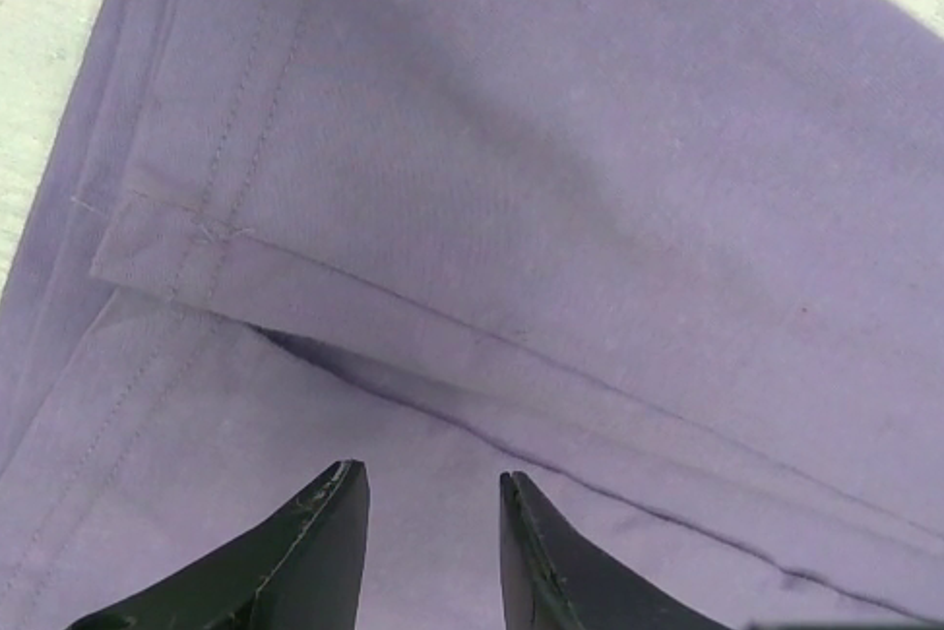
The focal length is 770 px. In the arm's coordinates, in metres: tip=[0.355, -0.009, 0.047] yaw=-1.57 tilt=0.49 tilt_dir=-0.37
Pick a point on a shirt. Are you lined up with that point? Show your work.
Shirt: pixel (615, 216)
Going straight down, the gripper lands at: (410, 416)
Offset right in the image ≈ 0.045 m
Offset up in the image ≈ 0.046 m
Image right, in the arm's axes = (cos(yaw), sin(yaw)) = (cos(-1.57), sin(-1.57)) = (0.001, -1.000)
Image up, in the arm's axes = (-sin(yaw), cos(yaw)) = (1.000, 0.001)
Move = offset right × image right + offset up × image up = 0.045 × (0.001, -1.000) + 0.046 × (1.000, 0.001) = (0.046, -0.045) m
New position = tip + move = (0.355, -0.009) + (0.046, -0.045) = (0.401, -0.054) m
Distance to move = √(0.046² + (-0.045)²) = 0.064 m
Lined up (within 0.02 m)? 0.064 ≥ 0.02, so no
